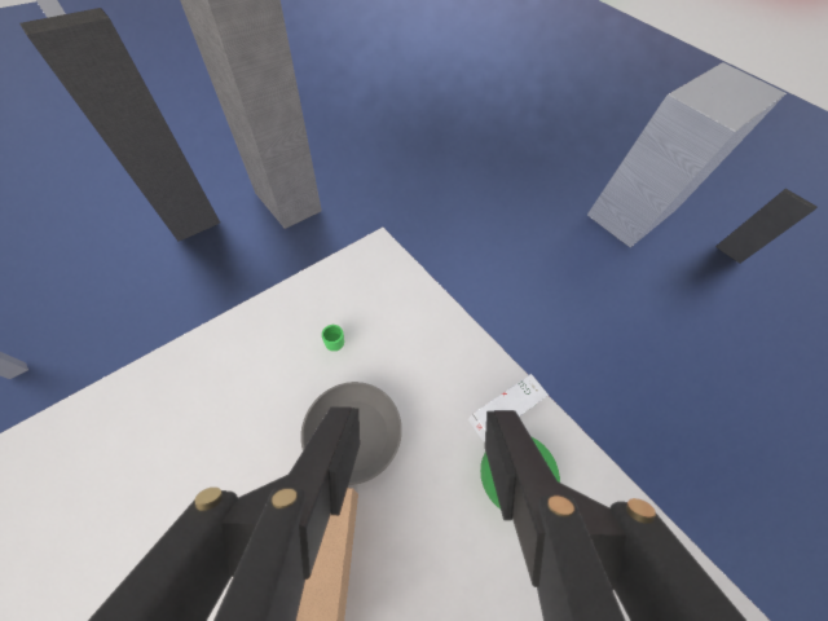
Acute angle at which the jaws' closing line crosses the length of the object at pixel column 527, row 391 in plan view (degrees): 34
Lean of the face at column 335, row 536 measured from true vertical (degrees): 90
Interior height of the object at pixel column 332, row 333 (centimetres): 2.3
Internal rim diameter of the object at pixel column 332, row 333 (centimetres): 2.6
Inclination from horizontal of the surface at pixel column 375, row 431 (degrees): 0
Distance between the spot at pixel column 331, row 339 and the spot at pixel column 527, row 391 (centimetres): 29.8
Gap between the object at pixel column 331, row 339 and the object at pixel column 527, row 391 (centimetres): 21.5
